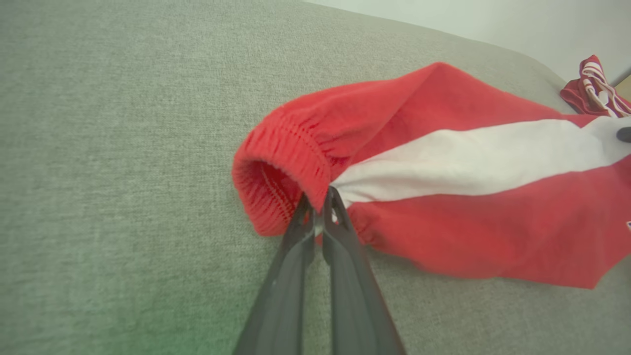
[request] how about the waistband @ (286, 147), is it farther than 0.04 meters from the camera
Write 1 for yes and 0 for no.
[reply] 1
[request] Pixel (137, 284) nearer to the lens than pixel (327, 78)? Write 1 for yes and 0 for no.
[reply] 1
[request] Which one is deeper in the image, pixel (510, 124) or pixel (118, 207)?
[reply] Of the pair pixel (118, 207) and pixel (510, 124), the one farther out is pixel (510, 124).
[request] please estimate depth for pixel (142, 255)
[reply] Measured from the camera, pixel (142, 255) is 0.093 meters away.
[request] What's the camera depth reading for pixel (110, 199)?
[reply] From the look of it, pixel (110, 199) is 0.099 meters from the camera.
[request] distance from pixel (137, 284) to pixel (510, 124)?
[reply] The actual distance between pixel (137, 284) and pixel (510, 124) is close to 0.190 meters.
